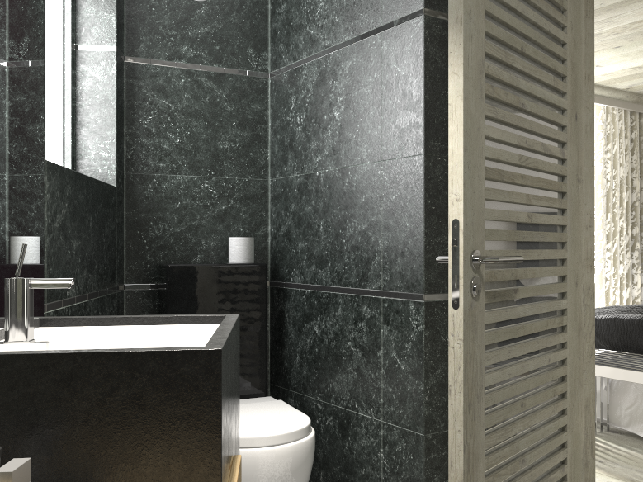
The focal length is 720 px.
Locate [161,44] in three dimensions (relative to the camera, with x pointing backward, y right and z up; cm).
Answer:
(-376, -79, 99)

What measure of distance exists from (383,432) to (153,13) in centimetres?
235

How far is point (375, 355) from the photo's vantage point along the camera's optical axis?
3.09 m

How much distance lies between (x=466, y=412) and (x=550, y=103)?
1250 millimetres

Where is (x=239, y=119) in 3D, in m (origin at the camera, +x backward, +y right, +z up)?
(-3.90, -0.42, 0.64)

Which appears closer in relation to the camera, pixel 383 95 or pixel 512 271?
pixel 512 271

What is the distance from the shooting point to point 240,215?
3903mm

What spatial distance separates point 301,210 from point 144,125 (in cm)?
89

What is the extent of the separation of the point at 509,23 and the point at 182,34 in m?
1.99

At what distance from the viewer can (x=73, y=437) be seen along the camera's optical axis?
1497 millimetres

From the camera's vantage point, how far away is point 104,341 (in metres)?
2.24

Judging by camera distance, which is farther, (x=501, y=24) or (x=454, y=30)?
(x=501, y=24)

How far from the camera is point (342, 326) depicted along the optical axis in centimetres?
332

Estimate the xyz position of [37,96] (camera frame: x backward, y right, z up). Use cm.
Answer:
(-222, -82, 42)

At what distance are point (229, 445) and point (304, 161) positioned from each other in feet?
6.81

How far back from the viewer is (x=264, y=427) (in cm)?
294

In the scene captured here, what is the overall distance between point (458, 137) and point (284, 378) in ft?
6.78

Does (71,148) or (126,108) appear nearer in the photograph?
(71,148)

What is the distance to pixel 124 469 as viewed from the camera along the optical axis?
150cm

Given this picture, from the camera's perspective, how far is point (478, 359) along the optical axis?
217 centimetres

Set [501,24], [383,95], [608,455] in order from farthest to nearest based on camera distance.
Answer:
[608,455] > [383,95] > [501,24]

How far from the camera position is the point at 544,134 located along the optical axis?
259 cm

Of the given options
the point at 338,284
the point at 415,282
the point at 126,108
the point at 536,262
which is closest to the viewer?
the point at 536,262
